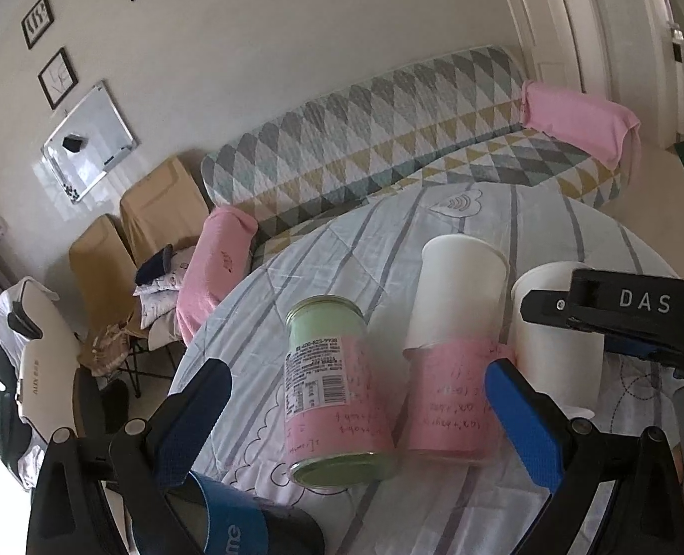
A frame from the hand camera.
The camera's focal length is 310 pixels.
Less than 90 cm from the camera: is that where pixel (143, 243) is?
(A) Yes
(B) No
B

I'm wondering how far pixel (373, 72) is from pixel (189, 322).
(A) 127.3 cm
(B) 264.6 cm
A

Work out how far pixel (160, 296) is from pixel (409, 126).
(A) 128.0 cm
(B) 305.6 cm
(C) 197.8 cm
A

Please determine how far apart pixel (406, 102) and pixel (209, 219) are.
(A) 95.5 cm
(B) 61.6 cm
A

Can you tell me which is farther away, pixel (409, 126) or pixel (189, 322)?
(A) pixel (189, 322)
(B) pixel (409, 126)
B

